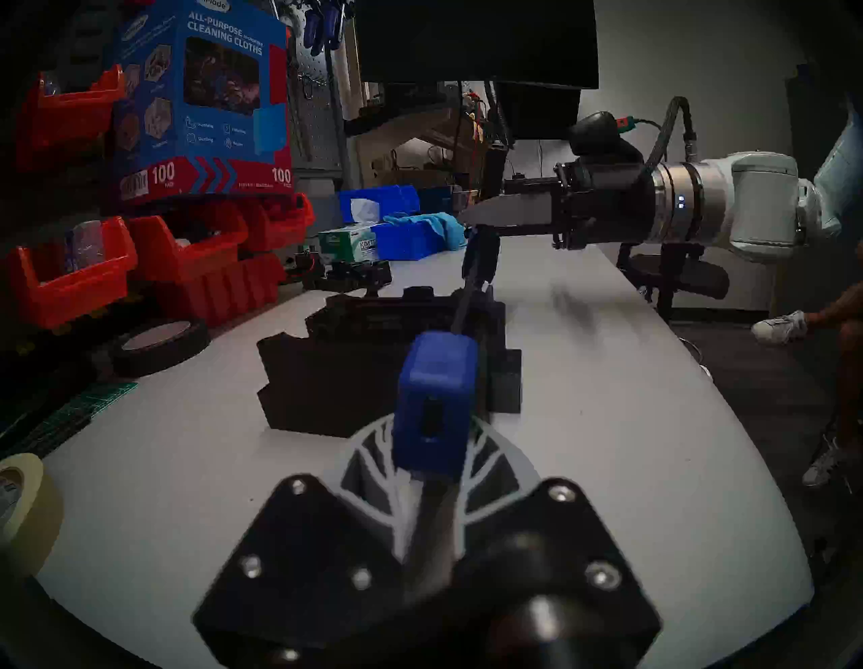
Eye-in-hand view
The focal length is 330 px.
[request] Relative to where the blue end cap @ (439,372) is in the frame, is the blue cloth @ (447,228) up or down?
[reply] Up
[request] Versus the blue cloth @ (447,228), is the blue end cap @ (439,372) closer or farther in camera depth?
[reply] Closer
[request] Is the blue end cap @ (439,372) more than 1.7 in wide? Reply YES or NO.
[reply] NO
